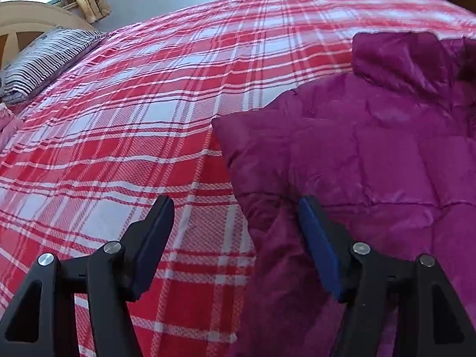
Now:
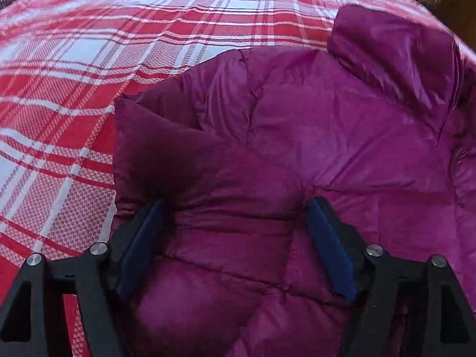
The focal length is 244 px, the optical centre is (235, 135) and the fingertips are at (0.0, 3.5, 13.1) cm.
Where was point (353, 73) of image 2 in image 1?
[376, 84]
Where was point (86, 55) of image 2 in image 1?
[164, 115]
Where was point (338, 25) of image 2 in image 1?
[356, 51]
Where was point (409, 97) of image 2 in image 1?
[420, 90]
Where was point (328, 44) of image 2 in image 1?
[352, 66]
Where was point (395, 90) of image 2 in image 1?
[409, 87]
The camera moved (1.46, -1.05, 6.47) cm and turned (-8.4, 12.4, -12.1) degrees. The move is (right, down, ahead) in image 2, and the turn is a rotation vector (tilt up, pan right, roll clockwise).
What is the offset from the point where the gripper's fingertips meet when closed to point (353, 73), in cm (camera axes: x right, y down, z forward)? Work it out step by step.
In image 1: (376, 84)
Lens distortion: too large to triangulate
Depth by eye ≈ 16.4 cm
Right of the camera ≈ 8.9 cm
Down from the camera ≈ -4.7 cm
From the fingertips = (right, down, depth) - fingertips = (8.9, -4.7, 16.4) - (0.0, 3.5, 13.1) = (8.9, -8.2, 3.3) cm
Would closing now pinch that exact spot? no
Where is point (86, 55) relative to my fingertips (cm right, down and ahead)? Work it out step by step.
In image 1: (164, 115)
Lens distortion: too large to triangulate
Depth by eye ≈ 21.8 cm
Right of the camera ≈ -16.3 cm
Down from the camera ≈ -8.8 cm
From the fingertips = (right, down, depth) - fingertips = (-16.3, -8.8, 21.8) - (0.0, 3.5, 13.1) = (-16.3, -12.3, 8.7) cm
Would closing now pinch that exact spot? no
